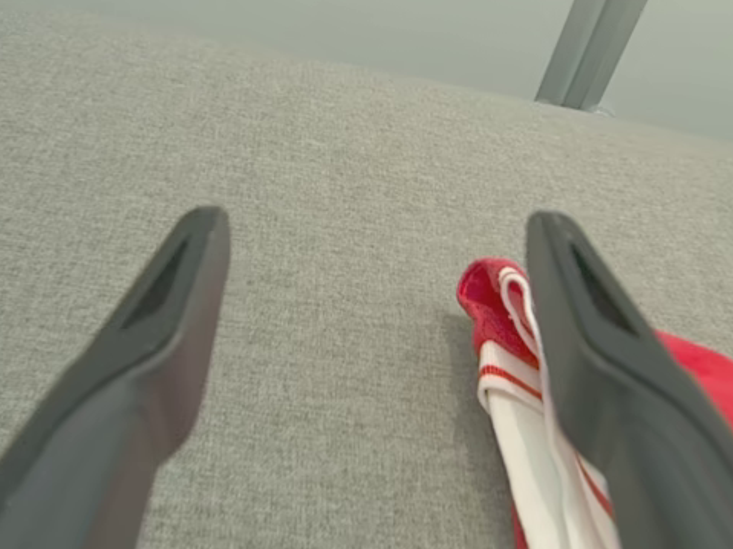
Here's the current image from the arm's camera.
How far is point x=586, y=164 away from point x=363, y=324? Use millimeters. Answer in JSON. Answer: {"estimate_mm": 189}
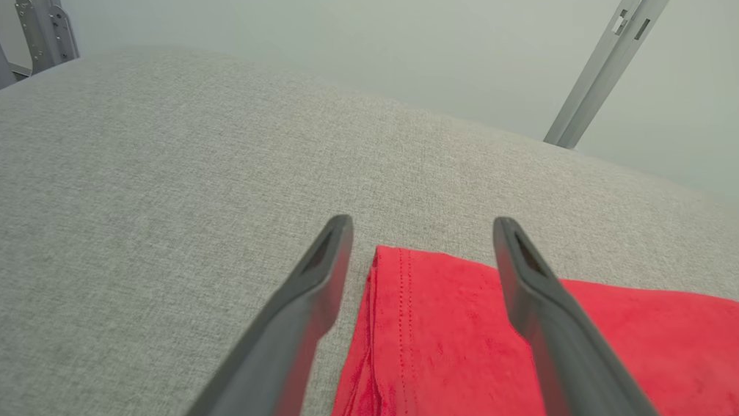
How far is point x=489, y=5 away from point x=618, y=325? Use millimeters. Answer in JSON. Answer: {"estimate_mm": 550}
